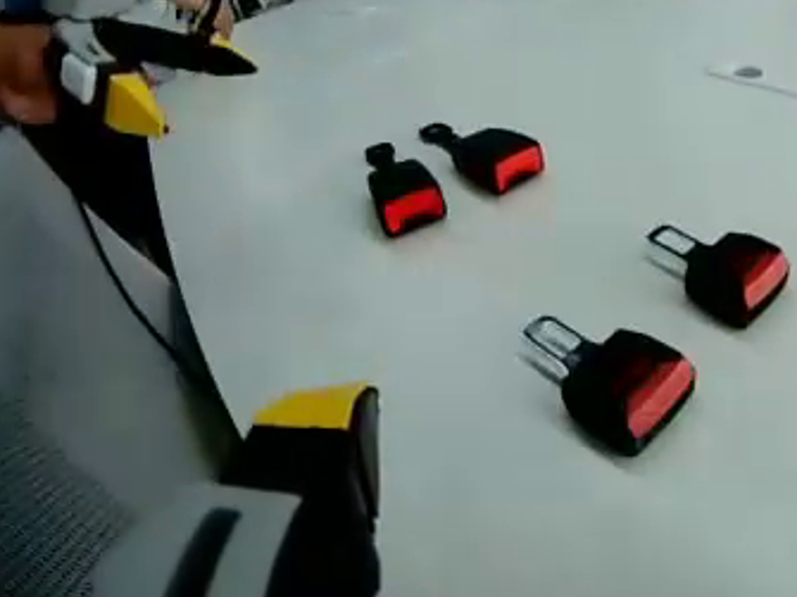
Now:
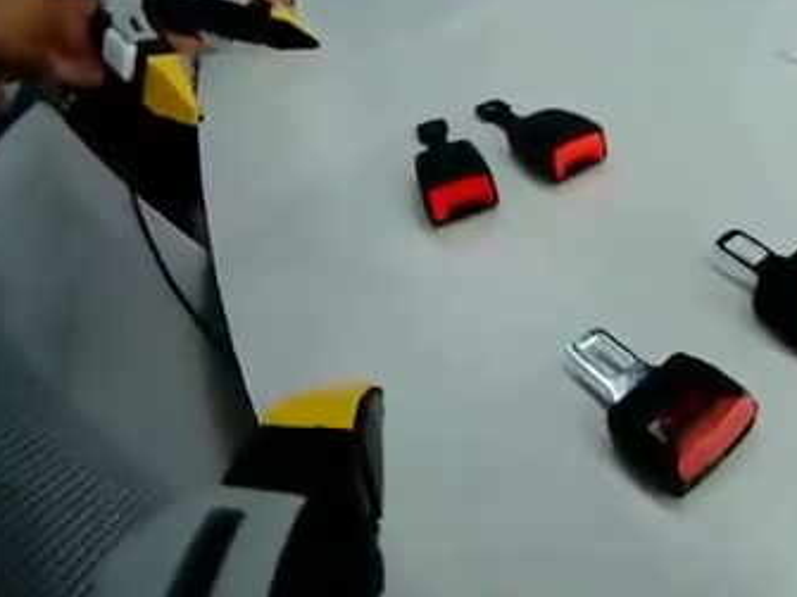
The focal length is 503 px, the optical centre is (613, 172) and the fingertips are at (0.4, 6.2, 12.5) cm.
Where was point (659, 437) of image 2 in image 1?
[608, 404]
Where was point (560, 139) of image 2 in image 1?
[500, 154]
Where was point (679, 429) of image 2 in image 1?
[625, 395]
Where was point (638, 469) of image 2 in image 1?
[590, 434]
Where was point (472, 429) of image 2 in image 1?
[436, 411]
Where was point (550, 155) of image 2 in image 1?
[492, 170]
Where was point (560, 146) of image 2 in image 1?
[501, 161]
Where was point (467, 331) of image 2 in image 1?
[425, 327]
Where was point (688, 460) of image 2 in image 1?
[637, 421]
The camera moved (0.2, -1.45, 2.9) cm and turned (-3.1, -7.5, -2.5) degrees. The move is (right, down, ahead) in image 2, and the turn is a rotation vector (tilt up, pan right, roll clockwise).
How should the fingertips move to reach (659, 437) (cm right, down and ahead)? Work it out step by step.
Same point in image 1: (608, 404)
Lens distortion: too large to triangulate
Estimated depth ~ 17.2 cm
Right of the camera ~ 1.7 cm
Down from the camera ~ 10.1 cm
From the fingertips = (right, down, depth) - fingertips = (1.7, 10.1, 17.2) - (0.4, 6.2, 12.5) = (1.3, 3.9, 4.7) cm
Would closing now pinch that exact spot? no
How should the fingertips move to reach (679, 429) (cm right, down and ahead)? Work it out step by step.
Same point in image 1: (625, 395)
Lens distortion: too large to triangulate
Estimated depth ~ 17.2 cm
Right of the camera ~ 2.5 cm
Down from the camera ~ 9.8 cm
From the fingertips = (right, down, depth) - fingertips = (2.5, 9.8, 17.2) - (0.4, 6.2, 12.5) = (2.1, 3.6, 4.7) cm
Would closing now pinch that exact spot? no
